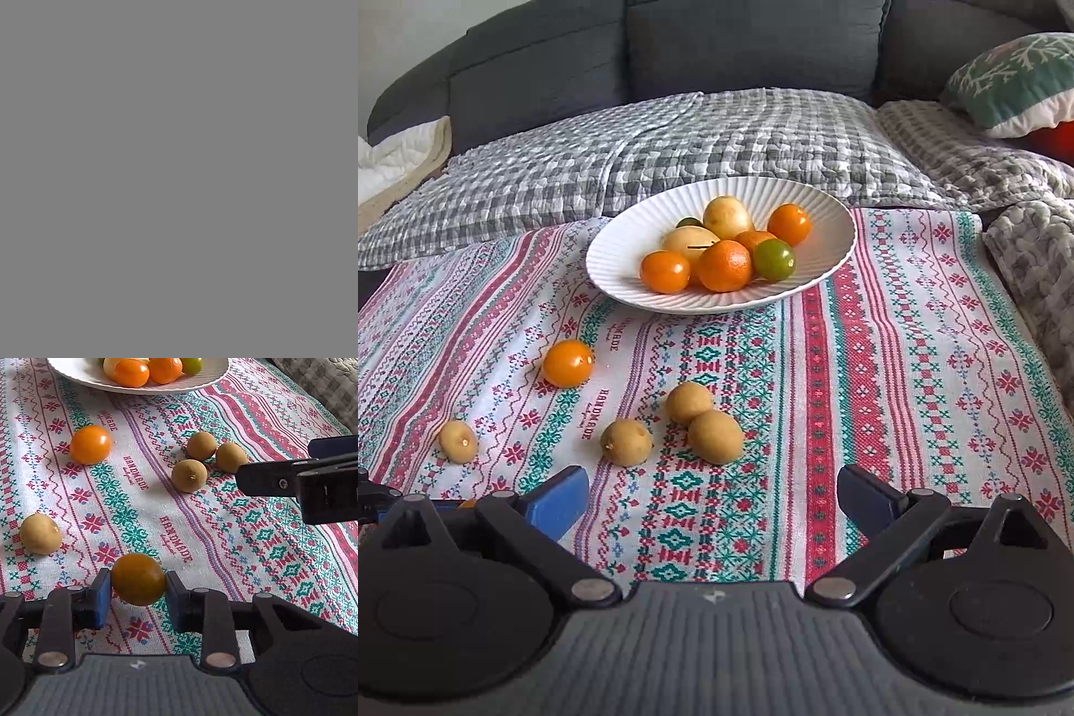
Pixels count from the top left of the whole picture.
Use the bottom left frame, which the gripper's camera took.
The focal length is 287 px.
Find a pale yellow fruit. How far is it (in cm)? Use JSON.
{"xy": [41, 534], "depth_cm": 16.7}
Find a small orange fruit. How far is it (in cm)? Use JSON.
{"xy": [138, 579], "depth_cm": 14.0}
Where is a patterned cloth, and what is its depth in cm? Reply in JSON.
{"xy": [222, 539], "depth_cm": 19.8}
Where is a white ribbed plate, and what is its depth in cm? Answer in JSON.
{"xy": [77, 359], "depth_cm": 29.6}
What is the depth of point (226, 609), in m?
0.086
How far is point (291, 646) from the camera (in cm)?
6.0
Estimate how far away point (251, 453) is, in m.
0.252
